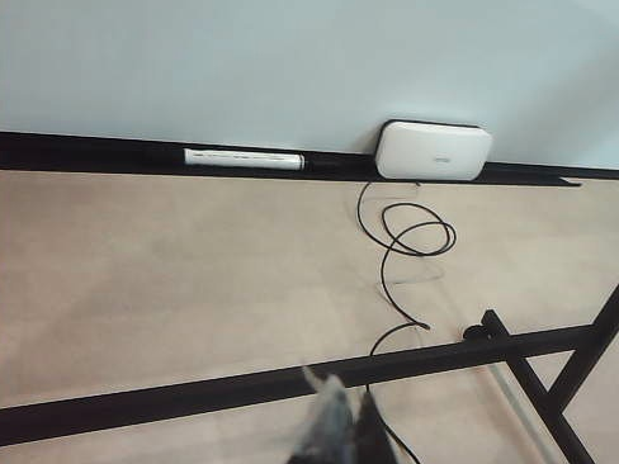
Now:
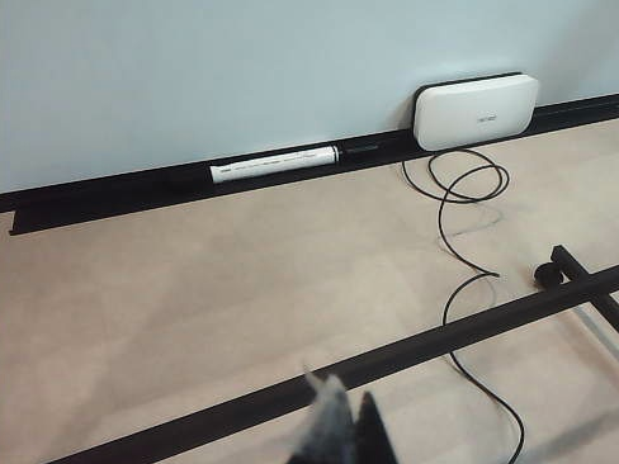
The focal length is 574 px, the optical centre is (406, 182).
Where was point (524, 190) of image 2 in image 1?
[468, 254]
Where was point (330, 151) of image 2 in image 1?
[297, 159]
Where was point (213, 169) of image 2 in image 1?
[187, 151]
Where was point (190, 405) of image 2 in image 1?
hidden
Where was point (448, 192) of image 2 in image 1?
[395, 241]
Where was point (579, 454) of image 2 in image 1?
out of view
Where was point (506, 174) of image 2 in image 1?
[454, 234]
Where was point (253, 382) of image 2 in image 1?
hidden
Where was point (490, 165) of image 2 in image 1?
[439, 222]
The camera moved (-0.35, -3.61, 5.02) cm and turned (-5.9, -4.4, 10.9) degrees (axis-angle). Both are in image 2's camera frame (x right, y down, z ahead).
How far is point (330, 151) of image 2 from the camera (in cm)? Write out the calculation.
Match in image 1: (297, 159)
Lens distortion: small
With the camera's turn undone = (297, 159) rotated by (5.9, 4.4, -10.9) degrees = (333, 117)
Parallax in y = 117 - 151 = -34 px
Pixels from centre = 117 - 182 = -65 px
Depth = (focal length * move down - pixels from centre * move ahead) / parallax = (574 * (-3.61) - (-65) * 5.02) / (-34) = (-2072.14 - (-326.3)) / (-34) = -1745.84 / (-34) = 51.3 cm
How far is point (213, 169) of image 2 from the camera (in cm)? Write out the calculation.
Match in image 1: (187, 151)
Lens distortion: small
With the camera's turn undone = (187, 151) rotated by (5.9, 4.4, -10.9) degrees = (227, 130)
Parallax in y = 130 - 169 = -39 px
Pixels from centre = 130 - 182 = -52 px
Depth = (focal length * move down - pixels from centre * move ahead) / parallax = (574 * (-3.61) - (-52) * 5.02) / (-39) = (-2072.14 - (-261.04)) / (-39) = -1811.1 / (-39) = 46.4 cm
